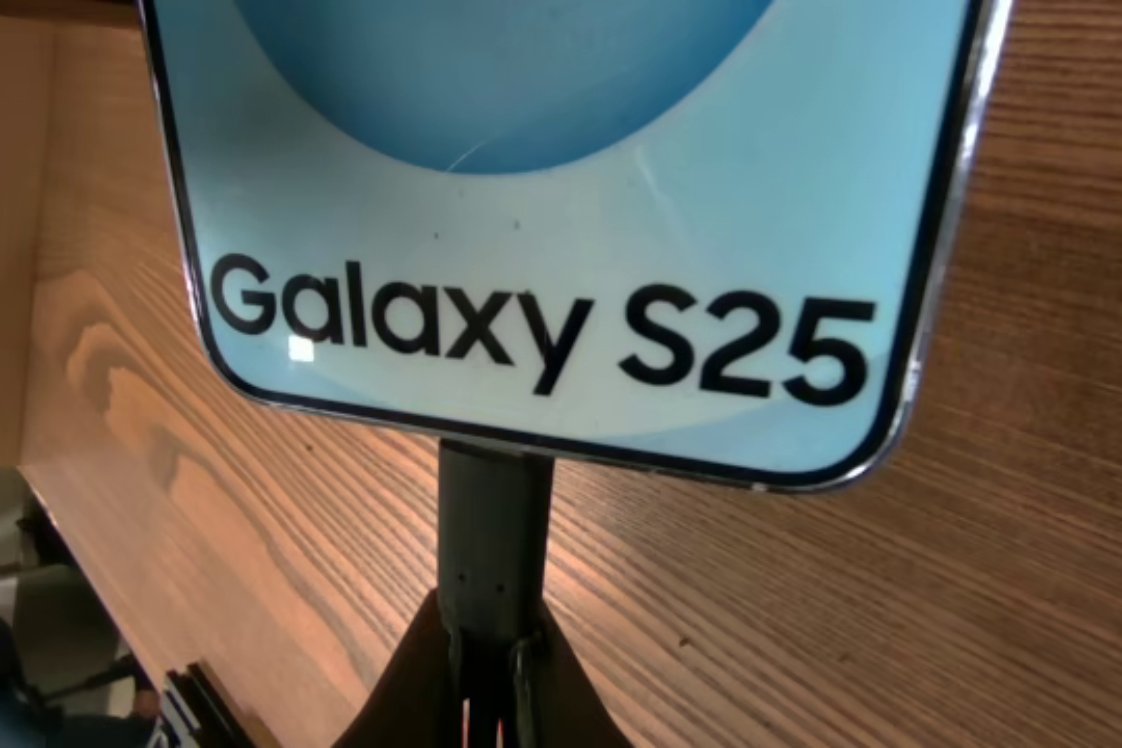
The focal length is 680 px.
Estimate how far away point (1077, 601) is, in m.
0.142
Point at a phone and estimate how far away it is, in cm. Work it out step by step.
Position in the image: (566, 219)
Endpoints: (183, 245), (948, 245)
Span in the image = 948 − 183 = 765 px
Actual span ≈ 6.9 cm
Distance = focal length × actual span / span in the image = 680 × 6.9 / 765 = 6.1 cm
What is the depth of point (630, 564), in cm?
21.3
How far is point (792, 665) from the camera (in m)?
0.181
